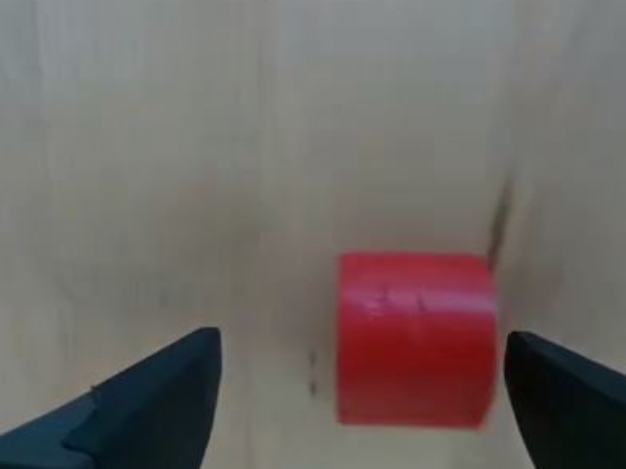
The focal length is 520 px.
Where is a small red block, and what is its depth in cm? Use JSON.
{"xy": [416, 342], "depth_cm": 10.1}
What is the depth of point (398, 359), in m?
0.101
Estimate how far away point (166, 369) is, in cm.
8.5
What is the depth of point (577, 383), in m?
0.080
